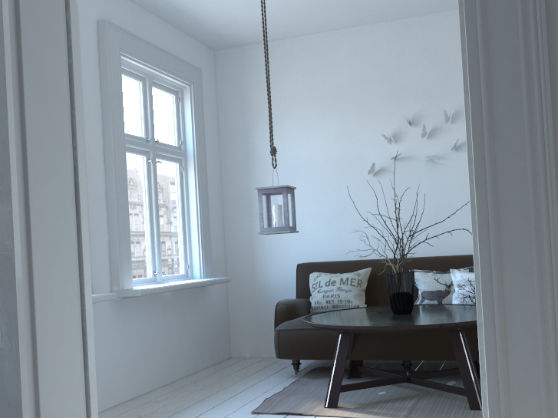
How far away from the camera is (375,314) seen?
4449mm

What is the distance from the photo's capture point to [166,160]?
5.41 m

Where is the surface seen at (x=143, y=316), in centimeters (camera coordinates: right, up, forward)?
(-96, -76, 478)

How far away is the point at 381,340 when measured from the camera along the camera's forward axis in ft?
15.4

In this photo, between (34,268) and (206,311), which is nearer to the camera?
(34,268)

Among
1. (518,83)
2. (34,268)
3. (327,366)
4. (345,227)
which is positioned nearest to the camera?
(518,83)

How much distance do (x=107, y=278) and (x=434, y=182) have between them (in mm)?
2739

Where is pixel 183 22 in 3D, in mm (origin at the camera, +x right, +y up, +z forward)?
(-768, 1488, 5501)

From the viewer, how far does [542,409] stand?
152cm

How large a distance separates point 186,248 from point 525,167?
4266 millimetres

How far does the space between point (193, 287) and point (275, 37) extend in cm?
237

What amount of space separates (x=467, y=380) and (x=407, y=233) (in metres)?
1.99

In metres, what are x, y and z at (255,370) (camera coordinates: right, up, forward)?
(-0.18, -1.29, 5.41)

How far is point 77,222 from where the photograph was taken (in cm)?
231

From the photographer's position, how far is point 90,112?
4.37 metres

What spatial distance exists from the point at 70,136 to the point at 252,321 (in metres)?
4.00

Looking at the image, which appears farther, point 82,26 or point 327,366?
point 327,366

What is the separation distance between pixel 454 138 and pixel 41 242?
13.5 feet

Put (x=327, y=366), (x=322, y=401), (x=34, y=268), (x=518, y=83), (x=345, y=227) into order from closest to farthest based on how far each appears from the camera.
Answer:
1. (x=518, y=83)
2. (x=34, y=268)
3. (x=322, y=401)
4. (x=327, y=366)
5. (x=345, y=227)

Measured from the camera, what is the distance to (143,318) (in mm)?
4768

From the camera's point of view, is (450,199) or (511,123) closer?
(511,123)

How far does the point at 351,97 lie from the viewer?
585cm

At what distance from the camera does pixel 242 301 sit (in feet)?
20.0
